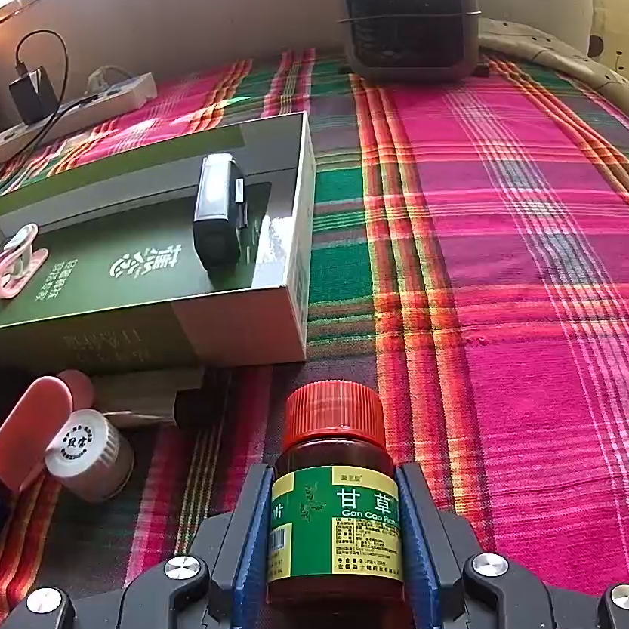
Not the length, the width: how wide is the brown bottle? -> Approx. 2.9 centimetres
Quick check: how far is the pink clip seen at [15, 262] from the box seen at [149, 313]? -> Approx. 15.0 centimetres
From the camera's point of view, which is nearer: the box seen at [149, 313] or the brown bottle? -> The brown bottle
